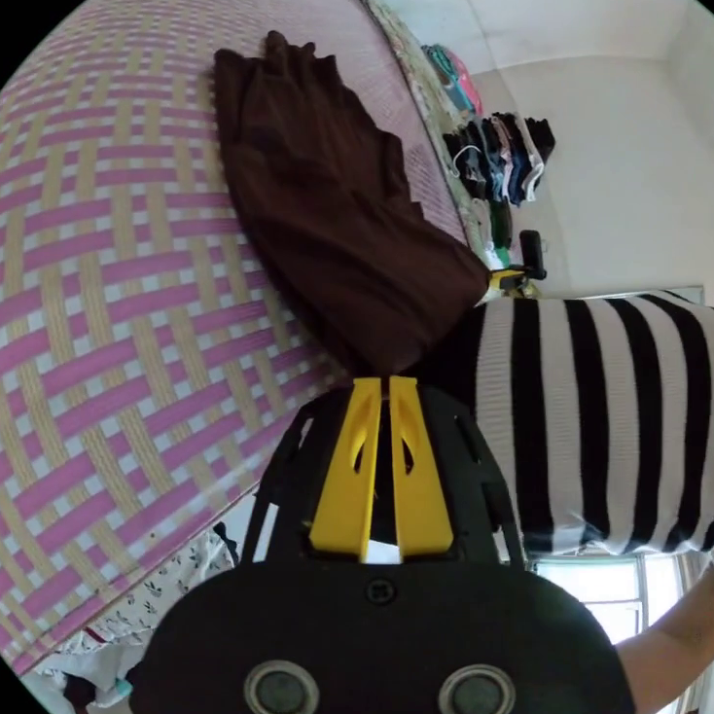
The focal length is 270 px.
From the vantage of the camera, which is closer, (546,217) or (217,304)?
(217,304)

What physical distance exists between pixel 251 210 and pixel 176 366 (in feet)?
0.490

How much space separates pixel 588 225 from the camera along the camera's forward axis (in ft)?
5.204

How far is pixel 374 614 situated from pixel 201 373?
0.209 m

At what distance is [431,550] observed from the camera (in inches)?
2.17

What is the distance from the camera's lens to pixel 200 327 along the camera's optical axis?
0.205 metres

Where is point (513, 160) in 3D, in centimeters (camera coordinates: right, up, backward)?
(59.1, 81.2, -82.9)

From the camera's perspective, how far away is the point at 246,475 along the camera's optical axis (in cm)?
21.8

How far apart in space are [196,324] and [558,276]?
2576 mm

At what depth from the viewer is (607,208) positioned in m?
1.429

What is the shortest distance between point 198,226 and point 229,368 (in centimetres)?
12.6

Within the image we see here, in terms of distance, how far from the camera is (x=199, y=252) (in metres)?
0.206

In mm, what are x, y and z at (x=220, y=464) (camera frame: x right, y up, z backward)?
(-114, -85, -201)

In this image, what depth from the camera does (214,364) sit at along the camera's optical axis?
0.211 metres

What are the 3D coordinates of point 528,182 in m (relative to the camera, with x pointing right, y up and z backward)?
(0.718, 0.793, -0.915)

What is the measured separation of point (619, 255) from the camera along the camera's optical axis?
149.0 centimetres

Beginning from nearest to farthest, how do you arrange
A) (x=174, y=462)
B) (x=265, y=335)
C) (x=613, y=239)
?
(x=174, y=462) → (x=265, y=335) → (x=613, y=239)

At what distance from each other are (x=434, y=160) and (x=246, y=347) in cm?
106.5

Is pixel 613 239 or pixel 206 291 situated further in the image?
pixel 613 239

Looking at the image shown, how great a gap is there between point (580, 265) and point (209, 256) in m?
2.589

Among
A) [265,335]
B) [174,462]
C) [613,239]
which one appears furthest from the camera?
[613,239]

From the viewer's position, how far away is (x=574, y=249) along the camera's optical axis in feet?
5.672
